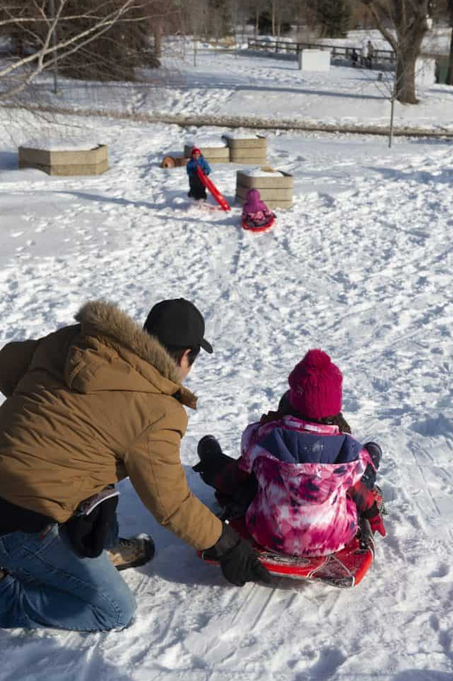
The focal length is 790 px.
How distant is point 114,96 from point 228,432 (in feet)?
46.7

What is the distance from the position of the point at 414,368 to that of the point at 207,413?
5.96 feet

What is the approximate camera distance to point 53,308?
292 inches

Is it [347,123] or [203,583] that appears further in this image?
[347,123]

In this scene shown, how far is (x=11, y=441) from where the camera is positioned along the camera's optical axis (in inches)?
102

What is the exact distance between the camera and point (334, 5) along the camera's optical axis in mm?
43506

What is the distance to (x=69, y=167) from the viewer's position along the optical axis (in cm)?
1247

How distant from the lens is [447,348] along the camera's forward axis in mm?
6457

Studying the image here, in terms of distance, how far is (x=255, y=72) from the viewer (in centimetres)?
2807

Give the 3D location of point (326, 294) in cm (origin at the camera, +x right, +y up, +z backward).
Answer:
(101, 46, -796)

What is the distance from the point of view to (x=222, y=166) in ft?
43.0

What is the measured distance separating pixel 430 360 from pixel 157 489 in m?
4.06

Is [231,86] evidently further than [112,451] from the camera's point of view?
Yes

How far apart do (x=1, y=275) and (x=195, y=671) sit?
6257 millimetres

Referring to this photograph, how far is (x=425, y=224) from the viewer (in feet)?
32.7

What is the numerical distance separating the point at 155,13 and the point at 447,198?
4641mm

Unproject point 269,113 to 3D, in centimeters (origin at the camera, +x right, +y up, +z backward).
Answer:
(115, 602, -2091)

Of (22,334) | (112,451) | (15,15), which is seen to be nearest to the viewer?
(112,451)

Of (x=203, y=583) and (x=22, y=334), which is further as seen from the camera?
(x=22, y=334)

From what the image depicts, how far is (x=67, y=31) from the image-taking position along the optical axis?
11621mm

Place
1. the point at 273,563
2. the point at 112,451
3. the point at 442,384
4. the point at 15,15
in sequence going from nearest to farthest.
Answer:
the point at 112,451
the point at 273,563
the point at 442,384
the point at 15,15

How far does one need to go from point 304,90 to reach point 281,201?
14457 mm

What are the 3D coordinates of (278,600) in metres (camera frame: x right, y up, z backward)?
(0.21, -1.03, -3.14)
